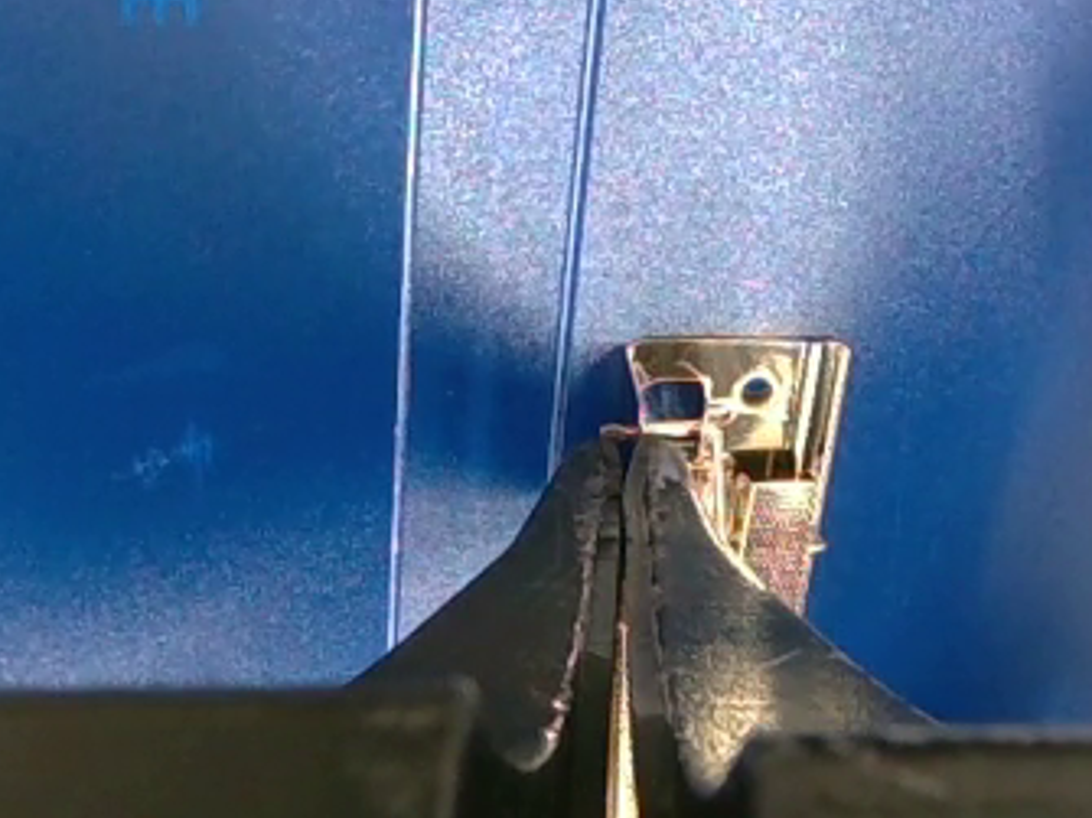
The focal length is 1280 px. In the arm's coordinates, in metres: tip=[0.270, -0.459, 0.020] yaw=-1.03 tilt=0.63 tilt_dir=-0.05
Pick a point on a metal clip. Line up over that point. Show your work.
Metal clip: at (754, 405)
Spot straight below the gripper: (624, 472)
Error right in the picture: about 0.015 m
Error up in the picture: about 0.006 m
Picture right, in the arm's axes = (cos(yaw), sin(yaw)) = (cos(-1.03), sin(-1.03)) = (0.515, -0.857)
Picture up, in the arm's axes = (-sin(yaw), cos(yaw)) = (0.857, 0.515)
Move = error right * picture right + error up * picture up = 0.015 * (0.515, -0.857) + 0.006 * (0.857, 0.515) = (0.013, -0.010) m
Target = tip + move = (0.270, -0.459) + (0.013, -0.010) = (0.283, -0.469) m
Length of the move = sqrt(0.013^2 + (-0.010)^2) = 0.016 m
Lined up already (within 0.02 m)? 0.016 < 0.02, so yes
